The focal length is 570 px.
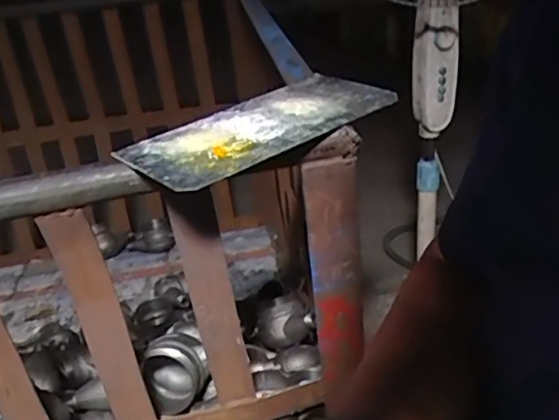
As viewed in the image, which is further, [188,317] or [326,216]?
[188,317]

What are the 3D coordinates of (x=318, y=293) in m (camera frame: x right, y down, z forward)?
(0.038, 0.081, 0.559)

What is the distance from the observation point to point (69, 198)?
0.460m

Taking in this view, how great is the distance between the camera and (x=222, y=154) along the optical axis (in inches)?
17.56

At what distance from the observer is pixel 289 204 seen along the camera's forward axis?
1.083 meters

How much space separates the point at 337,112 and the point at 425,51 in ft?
1.796

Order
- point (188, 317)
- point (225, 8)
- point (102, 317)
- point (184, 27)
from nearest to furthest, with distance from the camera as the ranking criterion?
point (102, 317) < point (188, 317) < point (225, 8) < point (184, 27)

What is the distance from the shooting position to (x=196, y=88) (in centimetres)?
156.5

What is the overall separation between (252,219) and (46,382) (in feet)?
2.636

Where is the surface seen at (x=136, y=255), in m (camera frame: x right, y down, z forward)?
(-0.395, 0.125, 1.585)

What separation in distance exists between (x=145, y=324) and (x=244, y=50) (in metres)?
0.708

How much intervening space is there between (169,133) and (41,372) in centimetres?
64.5

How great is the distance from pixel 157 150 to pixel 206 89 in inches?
40.89

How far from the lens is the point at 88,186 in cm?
46.0

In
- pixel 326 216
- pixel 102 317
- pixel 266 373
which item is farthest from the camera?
pixel 266 373

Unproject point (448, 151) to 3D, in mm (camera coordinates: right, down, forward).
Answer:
(335, -116, 1135)

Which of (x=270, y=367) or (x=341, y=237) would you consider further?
(x=270, y=367)

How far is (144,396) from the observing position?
60.2 centimetres

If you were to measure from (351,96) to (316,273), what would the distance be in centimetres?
16.8

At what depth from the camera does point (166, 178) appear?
41.9 cm

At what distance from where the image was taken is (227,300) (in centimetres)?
55.1

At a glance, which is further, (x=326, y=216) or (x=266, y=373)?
(x=266, y=373)

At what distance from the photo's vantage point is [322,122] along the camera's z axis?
0.477 metres
